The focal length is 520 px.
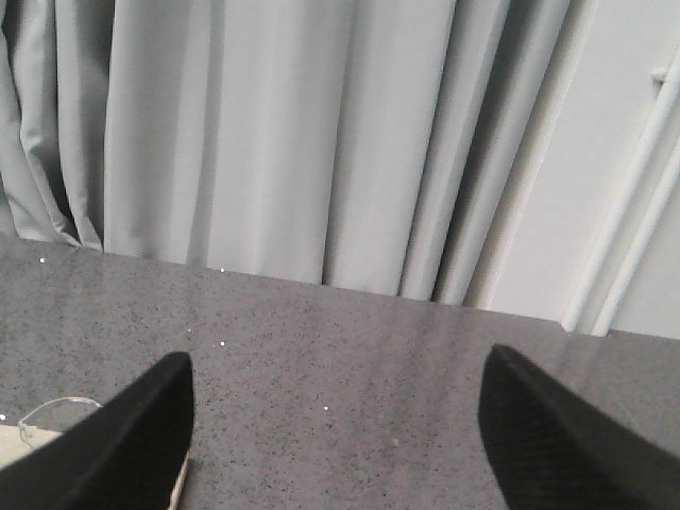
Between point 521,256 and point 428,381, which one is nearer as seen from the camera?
point 428,381

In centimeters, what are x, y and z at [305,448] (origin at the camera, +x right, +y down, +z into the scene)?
(-3.3, 17.6, 44.9)

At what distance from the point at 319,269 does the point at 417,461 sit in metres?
0.322

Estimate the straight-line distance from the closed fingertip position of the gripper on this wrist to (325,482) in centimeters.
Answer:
34.3

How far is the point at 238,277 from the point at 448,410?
325 millimetres

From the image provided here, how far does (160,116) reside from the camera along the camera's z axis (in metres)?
0.646

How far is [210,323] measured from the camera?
0.591 meters

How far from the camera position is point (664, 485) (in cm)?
6.5

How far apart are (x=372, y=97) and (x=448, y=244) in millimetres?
231

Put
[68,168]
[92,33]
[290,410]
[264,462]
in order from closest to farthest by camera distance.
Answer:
[264,462] < [290,410] < [92,33] < [68,168]

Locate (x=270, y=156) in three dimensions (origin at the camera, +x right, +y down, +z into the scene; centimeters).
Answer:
(-9.3, -11.0, 65.8)

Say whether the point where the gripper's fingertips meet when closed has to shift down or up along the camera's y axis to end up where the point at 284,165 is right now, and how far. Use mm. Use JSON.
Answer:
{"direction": "up", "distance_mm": 131}

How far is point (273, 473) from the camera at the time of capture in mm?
420

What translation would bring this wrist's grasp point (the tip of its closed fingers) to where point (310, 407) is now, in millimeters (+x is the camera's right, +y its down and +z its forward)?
(-32, 124, 379)

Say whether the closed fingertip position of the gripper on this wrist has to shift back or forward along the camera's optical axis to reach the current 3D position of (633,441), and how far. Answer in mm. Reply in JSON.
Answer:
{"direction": "back", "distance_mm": 40}

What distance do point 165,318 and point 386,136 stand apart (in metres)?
0.339

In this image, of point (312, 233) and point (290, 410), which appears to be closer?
point (290, 410)

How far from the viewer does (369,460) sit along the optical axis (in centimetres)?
44.9

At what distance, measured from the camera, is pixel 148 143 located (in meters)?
0.651

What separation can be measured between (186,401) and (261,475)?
0.349 metres

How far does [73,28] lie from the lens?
0.570 m

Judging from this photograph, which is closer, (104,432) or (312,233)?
(104,432)

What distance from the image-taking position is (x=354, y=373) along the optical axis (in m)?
0.556

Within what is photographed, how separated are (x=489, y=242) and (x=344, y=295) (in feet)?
0.707

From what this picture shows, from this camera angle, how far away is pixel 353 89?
0.645 meters

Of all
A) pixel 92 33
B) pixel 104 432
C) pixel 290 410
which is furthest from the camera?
pixel 92 33

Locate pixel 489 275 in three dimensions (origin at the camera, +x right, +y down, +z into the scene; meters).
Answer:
(0.206, 0.045, 0.739)
